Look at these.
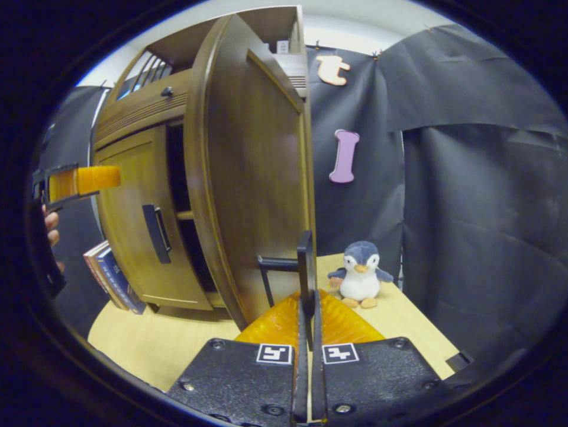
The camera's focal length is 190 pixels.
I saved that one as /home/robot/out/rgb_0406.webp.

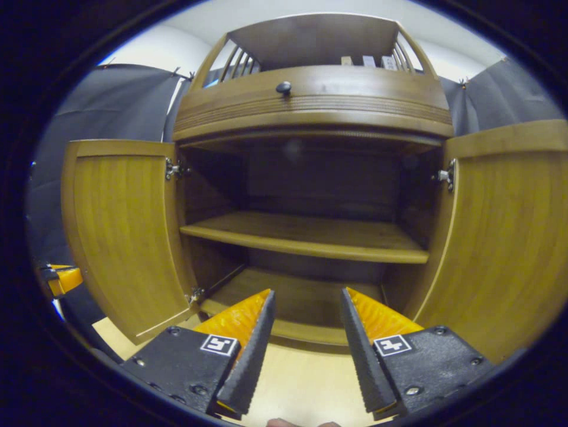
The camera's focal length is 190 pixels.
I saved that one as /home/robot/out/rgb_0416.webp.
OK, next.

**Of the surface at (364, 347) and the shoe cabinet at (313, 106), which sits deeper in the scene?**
shoe cabinet at (313, 106)

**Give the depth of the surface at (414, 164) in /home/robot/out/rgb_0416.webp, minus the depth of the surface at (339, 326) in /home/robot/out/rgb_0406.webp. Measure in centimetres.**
27.0

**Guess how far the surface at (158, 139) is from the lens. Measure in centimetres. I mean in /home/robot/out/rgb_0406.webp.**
29.3

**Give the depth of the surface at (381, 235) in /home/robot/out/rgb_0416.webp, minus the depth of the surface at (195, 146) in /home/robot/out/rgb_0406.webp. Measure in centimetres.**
27.6

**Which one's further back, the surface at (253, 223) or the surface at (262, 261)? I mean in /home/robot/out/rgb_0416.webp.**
surface at (262, 261)

